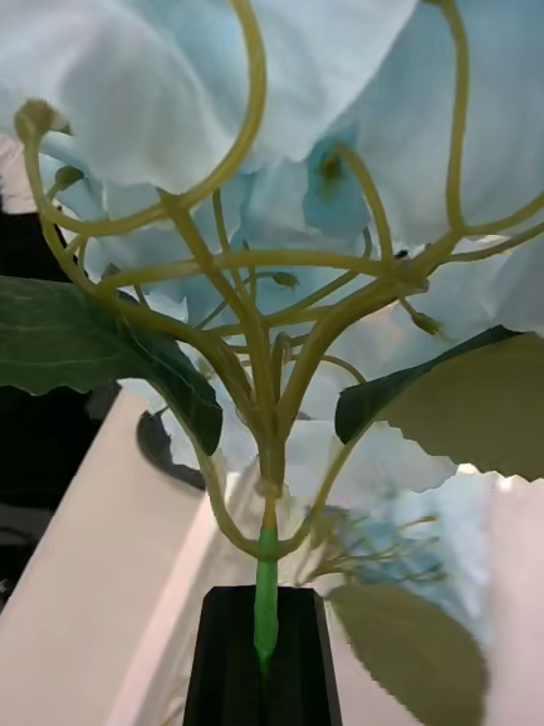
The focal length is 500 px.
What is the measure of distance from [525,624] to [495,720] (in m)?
0.06

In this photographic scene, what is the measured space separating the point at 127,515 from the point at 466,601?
27.4 cm

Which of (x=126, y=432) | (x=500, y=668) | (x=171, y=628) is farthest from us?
(x=126, y=432)

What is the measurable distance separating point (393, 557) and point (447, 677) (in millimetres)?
78

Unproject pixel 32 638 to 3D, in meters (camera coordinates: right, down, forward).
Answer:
(-0.193, 0.223, 0.394)

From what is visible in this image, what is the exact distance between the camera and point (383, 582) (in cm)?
35.0

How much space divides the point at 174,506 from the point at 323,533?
0.429ft

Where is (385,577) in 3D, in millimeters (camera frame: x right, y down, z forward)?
(80, 152, 351)

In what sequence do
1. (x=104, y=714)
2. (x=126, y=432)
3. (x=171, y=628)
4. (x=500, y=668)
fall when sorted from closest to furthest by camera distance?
(x=171, y=628) < (x=500, y=668) < (x=104, y=714) < (x=126, y=432)

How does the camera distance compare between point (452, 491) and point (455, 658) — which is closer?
point (455, 658)

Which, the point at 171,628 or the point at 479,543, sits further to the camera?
the point at 479,543

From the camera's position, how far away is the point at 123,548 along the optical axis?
0.41m

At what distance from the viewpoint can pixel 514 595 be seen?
0.33 meters

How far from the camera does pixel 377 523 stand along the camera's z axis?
36.9cm

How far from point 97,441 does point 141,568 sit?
0.427 feet

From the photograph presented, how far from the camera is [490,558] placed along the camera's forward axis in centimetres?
34.1

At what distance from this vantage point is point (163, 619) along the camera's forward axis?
272 millimetres

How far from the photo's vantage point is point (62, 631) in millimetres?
392

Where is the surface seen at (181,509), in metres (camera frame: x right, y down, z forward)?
(-0.077, 0.124, 0.418)

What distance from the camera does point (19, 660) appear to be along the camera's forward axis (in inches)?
15.30

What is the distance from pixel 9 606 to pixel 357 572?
293 millimetres

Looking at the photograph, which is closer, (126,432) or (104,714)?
(104,714)

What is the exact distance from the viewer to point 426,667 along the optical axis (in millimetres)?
319
